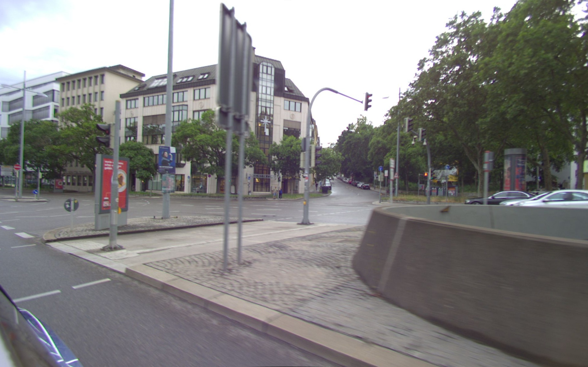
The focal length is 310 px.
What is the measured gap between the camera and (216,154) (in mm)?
43596

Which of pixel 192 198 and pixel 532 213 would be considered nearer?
pixel 532 213

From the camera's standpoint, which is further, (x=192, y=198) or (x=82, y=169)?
(x=82, y=169)

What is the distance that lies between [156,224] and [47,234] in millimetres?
3287

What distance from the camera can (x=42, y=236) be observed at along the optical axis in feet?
30.4

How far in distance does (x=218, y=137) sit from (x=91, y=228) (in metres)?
32.0

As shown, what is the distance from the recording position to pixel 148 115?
56.6 metres

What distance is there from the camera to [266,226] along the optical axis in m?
12.0

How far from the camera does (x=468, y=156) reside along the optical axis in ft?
124

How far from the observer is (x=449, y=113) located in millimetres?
30494

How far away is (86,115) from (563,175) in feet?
284

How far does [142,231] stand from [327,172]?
5274cm

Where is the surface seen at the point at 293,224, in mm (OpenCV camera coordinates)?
(183, 1696, 12793)

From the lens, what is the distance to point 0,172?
66.3 meters

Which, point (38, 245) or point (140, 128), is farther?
point (140, 128)

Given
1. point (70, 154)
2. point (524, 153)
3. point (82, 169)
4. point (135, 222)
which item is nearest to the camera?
point (135, 222)

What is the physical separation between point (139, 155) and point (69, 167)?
29.3 meters

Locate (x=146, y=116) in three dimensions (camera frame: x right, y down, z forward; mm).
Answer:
(-26586, -11940, 56842)

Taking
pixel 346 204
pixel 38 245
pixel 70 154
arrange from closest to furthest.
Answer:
pixel 38 245 → pixel 346 204 → pixel 70 154

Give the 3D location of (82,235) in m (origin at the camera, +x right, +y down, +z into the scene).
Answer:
(-6.06, 1.51, 8.94)

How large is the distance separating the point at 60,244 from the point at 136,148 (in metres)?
45.7

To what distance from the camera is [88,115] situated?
177 feet

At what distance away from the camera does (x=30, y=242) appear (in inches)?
327
